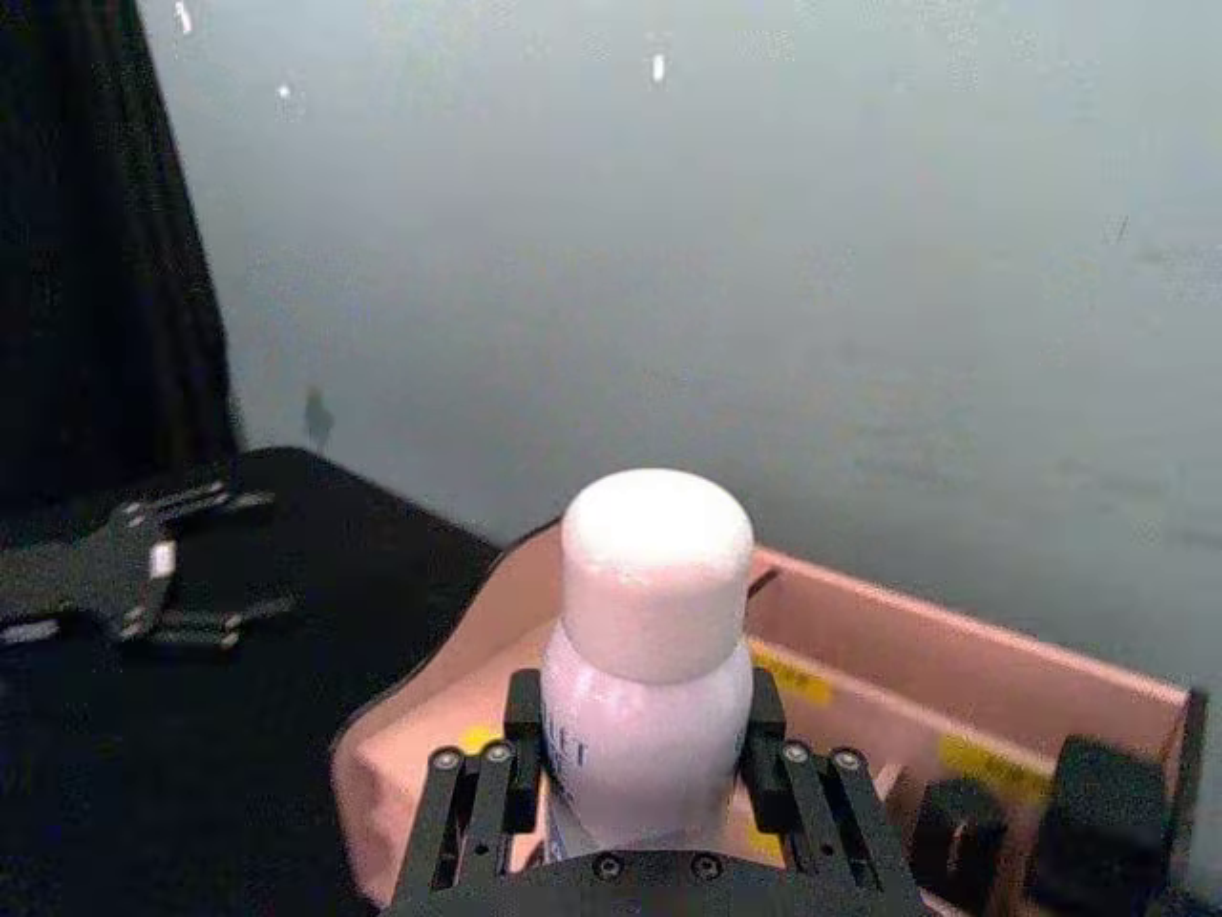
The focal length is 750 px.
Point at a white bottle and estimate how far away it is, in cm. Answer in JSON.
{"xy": [646, 660], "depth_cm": 12.4}
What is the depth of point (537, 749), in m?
0.14
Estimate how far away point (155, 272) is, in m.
0.89
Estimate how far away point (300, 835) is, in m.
0.38
